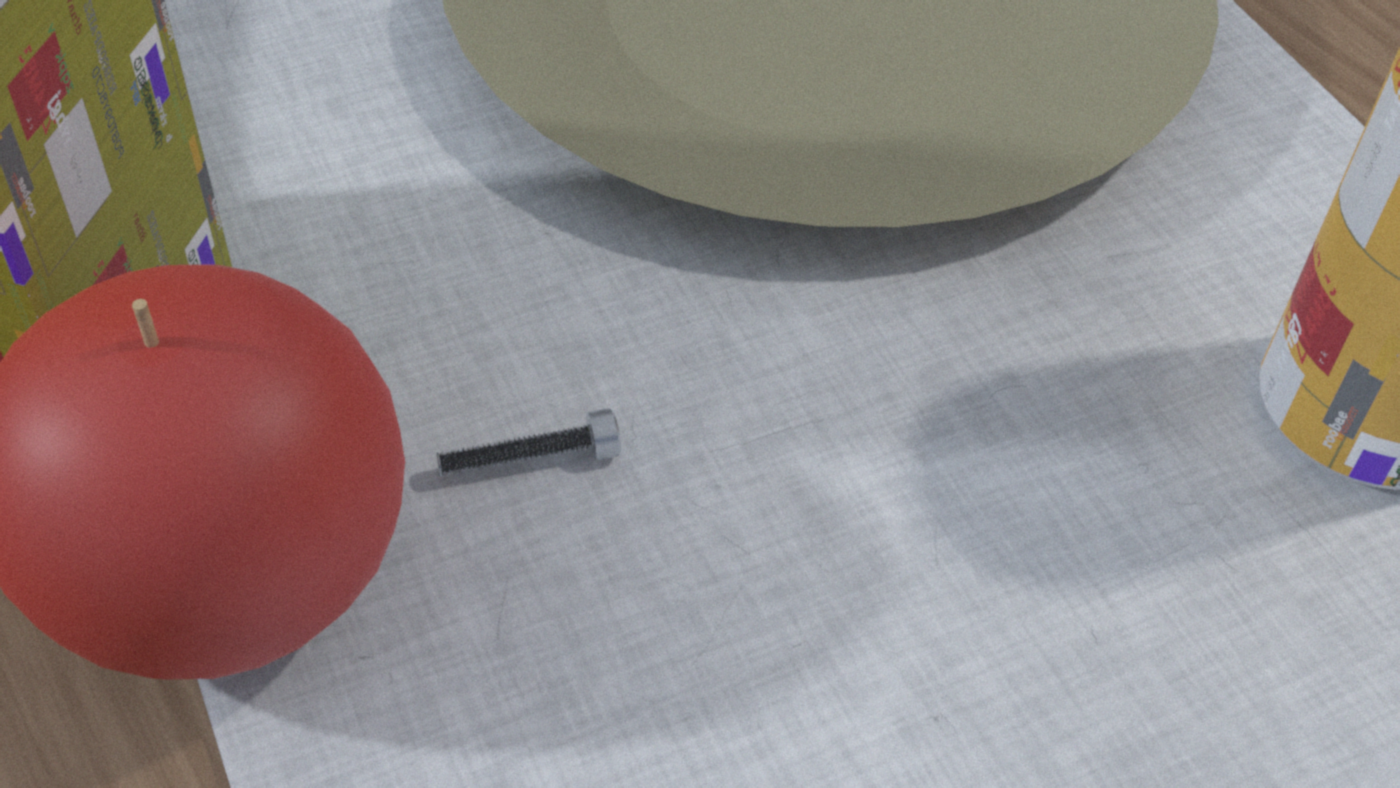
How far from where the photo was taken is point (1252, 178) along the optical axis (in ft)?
1.513

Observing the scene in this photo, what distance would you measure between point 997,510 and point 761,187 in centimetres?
10.5

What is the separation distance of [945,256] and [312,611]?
195mm

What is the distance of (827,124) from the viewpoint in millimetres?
463

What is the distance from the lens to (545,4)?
483 mm

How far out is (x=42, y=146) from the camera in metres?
0.330

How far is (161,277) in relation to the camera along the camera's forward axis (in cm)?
32.5

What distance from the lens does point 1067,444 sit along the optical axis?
400 mm

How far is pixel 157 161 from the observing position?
37.5 cm

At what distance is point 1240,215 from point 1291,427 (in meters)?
0.080

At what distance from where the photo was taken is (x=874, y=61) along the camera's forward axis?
0.481 meters

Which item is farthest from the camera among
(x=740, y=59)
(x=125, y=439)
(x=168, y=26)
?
(x=740, y=59)

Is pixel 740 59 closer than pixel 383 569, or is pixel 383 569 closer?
pixel 383 569

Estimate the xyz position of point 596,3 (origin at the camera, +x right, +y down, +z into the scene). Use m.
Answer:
(-0.030, -0.113, 0.492)

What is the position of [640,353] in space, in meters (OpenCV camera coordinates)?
(-0.014, -0.010, 0.413)

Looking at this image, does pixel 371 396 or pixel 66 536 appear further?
pixel 371 396

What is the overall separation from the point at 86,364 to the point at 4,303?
48 mm

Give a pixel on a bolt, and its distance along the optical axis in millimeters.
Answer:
(541, 445), 385 millimeters
